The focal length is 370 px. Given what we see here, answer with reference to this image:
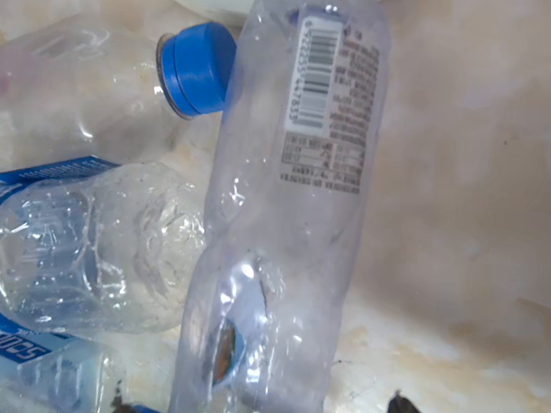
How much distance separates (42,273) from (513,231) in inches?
6.72

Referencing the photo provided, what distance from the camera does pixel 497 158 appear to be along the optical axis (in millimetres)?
136

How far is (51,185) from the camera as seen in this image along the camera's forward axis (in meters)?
0.14

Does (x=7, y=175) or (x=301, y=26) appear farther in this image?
(x=7, y=175)

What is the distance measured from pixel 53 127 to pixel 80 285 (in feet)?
0.20

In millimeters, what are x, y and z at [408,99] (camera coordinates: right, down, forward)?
(51, -39, 146)

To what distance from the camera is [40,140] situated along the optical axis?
148mm

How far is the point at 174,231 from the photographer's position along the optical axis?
0.15 metres

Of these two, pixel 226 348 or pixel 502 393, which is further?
pixel 502 393

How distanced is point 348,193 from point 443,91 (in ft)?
0.21

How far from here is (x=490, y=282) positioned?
0.448 feet

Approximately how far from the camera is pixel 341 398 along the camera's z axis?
154mm

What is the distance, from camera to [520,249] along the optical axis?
0.13m

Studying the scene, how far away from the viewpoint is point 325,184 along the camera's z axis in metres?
0.11

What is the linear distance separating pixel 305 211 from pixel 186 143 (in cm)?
9.5

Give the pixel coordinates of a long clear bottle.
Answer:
(292,179)

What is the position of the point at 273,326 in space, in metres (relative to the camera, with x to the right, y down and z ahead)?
(-0.001, 0.033, 0.112)

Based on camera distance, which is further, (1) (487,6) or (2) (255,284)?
(1) (487,6)
